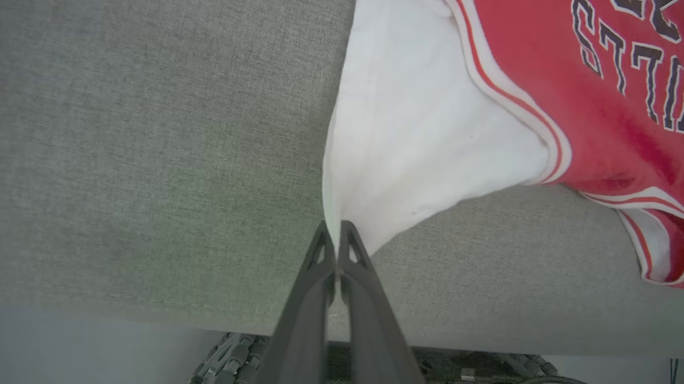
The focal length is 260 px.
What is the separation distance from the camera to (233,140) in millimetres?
127

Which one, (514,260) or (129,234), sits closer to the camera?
(129,234)

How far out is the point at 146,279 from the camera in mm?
127

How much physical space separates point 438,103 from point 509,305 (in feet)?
0.482

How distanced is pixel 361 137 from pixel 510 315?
0.165 metres

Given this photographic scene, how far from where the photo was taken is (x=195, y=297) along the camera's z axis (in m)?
0.134

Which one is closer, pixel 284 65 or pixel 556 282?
pixel 284 65

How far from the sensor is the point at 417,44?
143 mm

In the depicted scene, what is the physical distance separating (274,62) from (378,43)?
56mm

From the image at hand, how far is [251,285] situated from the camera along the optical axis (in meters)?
0.139

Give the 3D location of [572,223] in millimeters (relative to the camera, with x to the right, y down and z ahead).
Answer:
(161, 14, 179)

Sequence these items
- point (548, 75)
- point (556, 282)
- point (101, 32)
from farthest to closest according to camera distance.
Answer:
point (556, 282) → point (548, 75) → point (101, 32)

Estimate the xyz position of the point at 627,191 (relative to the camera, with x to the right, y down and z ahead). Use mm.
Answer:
(188, -8, 164)

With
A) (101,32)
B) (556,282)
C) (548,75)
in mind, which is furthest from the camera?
(556,282)

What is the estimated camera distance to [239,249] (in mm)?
135

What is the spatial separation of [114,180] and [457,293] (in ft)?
0.655

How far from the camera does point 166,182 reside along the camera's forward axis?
0.123 metres

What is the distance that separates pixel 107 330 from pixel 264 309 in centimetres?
8.1

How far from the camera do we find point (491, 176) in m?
0.144

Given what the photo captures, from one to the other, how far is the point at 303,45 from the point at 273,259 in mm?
112

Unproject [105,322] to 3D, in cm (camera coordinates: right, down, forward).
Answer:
(-12.1, 6.0, 12.7)

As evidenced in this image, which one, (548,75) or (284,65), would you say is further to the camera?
(548,75)

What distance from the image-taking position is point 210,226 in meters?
0.130
